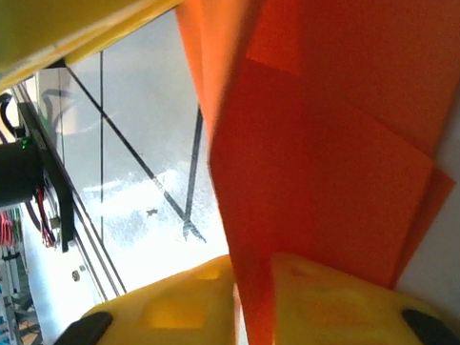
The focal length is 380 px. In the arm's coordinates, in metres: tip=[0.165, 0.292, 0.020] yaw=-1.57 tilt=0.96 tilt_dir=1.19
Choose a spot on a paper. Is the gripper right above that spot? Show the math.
Paper: pixel (361, 72)
Where the gripper would land: (253, 272)
Offset right in the picture ≈ 0.025 m
Offset up in the picture ≈ 0.048 m
Picture right, in the arm's axes = (cos(yaw), sin(yaw)) = (cos(-1.57), sin(-1.57)) = (0.001, -1.000)
Picture up, in the arm's axes = (-sin(yaw), cos(yaw)) = (1.000, 0.001)
Move = offset right × picture right + offset up × picture up = 0.025 × (0.001, -1.000) + 0.048 × (1.000, 0.001) = (0.048, -0.025) m
New position = tip + move = (0.165, 0.292) + (0.048, -0.025) = (0.213, 0.267) m
Distance to move = √(0.048² + (-0.025)²) = 0.054 m
Lined up (within 0.02 m)? 0.054 ≥ 0.02, so no
